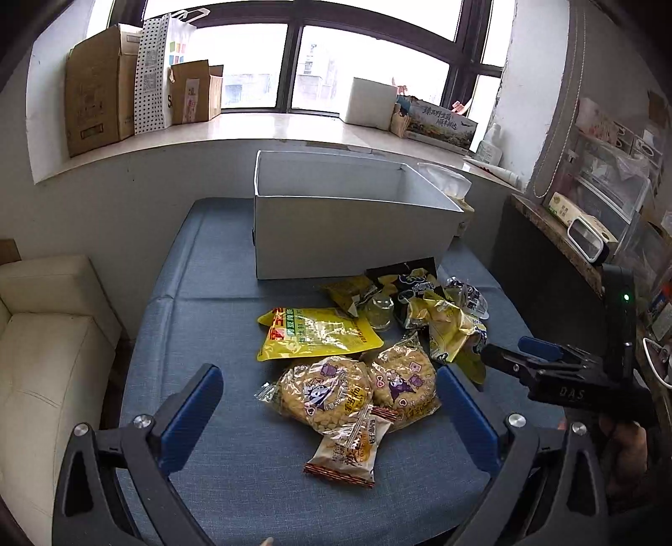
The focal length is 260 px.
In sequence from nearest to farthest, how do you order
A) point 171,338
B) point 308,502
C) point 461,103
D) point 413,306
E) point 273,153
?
1. point 308,502
2. point 171,338
3. point 413,306
4. point 273,153
5. point 461,103

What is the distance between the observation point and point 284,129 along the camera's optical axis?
53.9 cm

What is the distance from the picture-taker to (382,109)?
2.372 ft

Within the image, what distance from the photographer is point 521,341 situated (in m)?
0.24

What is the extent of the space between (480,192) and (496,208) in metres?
0.10

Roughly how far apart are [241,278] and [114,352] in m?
0.71

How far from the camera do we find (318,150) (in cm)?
47.3

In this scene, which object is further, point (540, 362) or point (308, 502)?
point (308, 502)

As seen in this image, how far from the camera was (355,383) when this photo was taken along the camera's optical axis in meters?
0.22

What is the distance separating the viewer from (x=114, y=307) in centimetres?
62.8

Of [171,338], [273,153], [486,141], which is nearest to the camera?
[171,338]

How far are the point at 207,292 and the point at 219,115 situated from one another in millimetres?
800

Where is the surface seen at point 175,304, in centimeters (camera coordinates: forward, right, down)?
(28.1, -19.6, 1.7)

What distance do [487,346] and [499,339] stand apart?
0.19 metres

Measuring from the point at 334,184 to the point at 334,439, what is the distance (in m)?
0.43

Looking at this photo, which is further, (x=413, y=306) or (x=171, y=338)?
(x=413, y=306)

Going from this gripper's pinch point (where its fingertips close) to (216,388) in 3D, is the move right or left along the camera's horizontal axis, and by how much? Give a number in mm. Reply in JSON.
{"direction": "left", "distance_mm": 50}

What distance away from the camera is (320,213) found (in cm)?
28.5

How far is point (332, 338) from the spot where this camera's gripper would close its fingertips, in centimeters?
13.3

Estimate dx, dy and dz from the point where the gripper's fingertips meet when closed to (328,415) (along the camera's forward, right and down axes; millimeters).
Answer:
(65, -3, 68)

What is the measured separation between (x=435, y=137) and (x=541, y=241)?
0.60 meters

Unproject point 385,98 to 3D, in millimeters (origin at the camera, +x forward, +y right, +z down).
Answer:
(693, 186, -661)

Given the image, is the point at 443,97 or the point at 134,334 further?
the point at 443,97

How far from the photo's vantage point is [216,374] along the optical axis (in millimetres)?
100

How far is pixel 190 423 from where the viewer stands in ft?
0.24

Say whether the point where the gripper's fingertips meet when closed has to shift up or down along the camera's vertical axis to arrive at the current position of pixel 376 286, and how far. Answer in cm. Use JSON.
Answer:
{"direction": "up", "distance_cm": 4.1}

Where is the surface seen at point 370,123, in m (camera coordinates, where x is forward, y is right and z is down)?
(0.762, 0.135, -0.590)
